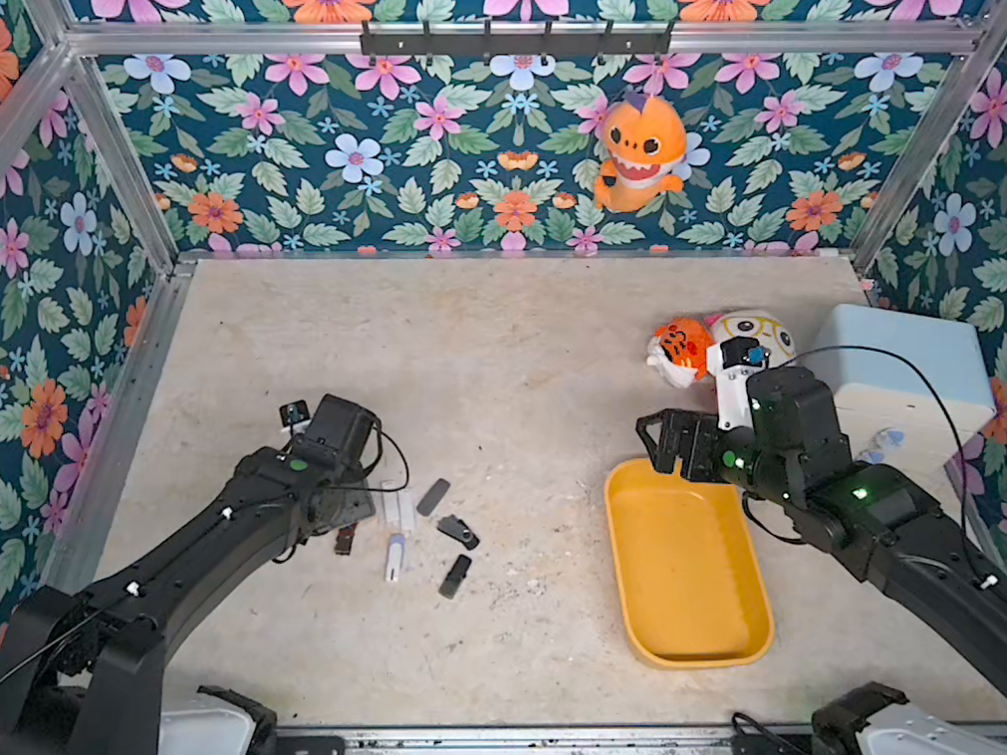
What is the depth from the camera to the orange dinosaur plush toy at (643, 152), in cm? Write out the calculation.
True span ≈ 10.9 cm
Opposite edges: (602, 148), (684, 155)
Apparent span = √((684 − 602)² + (155 − 148)²) = 82 px
Focal length ≈ 730 px
Depth = focal length × true span / apparent span = 730 × 10.9 / 82 = 97.0 cm
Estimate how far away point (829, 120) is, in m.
1.074
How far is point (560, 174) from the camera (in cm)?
114.8
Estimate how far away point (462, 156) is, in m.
1.117
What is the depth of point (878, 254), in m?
1.229
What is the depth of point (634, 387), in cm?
105.8
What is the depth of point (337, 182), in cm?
115.8
